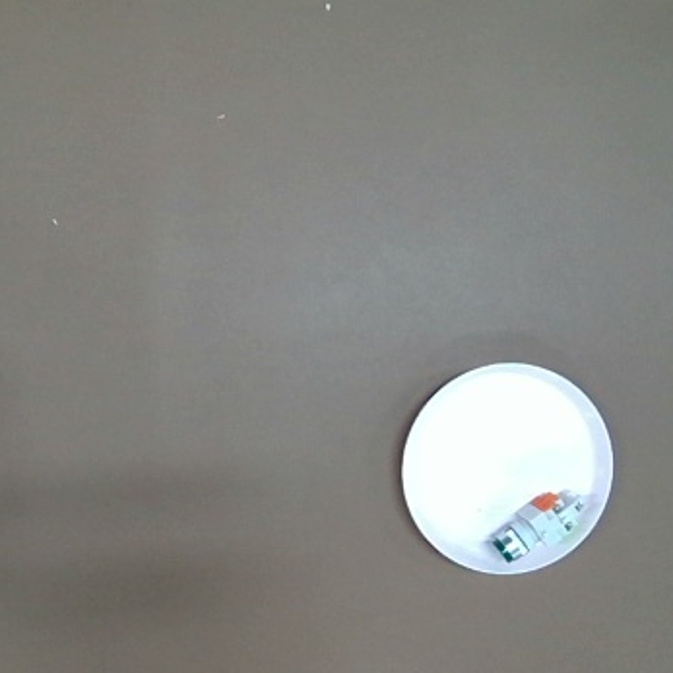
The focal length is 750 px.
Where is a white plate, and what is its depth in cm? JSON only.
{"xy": [511, 433], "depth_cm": 65.4}
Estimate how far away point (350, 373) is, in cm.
65.7
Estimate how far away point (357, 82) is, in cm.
63.5
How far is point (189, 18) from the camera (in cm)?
62.8
